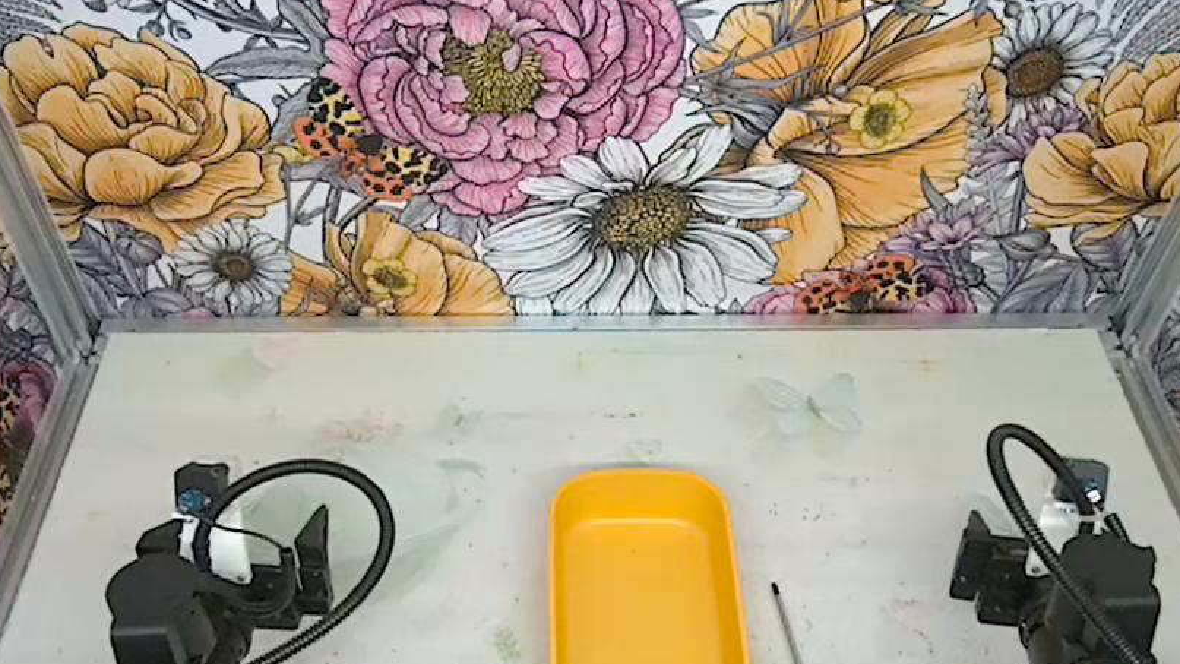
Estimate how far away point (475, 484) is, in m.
1.10
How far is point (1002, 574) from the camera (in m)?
0.84
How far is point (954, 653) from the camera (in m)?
0.98
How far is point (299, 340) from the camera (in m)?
1.24
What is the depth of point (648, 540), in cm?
104.5
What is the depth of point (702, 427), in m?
1.15
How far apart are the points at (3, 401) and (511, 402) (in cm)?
51.6
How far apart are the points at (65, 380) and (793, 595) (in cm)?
83.8
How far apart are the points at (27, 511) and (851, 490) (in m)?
0.84
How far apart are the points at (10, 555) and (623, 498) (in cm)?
61.6
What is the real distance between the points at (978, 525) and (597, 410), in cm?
41.7
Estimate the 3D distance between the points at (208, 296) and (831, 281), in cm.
70.4
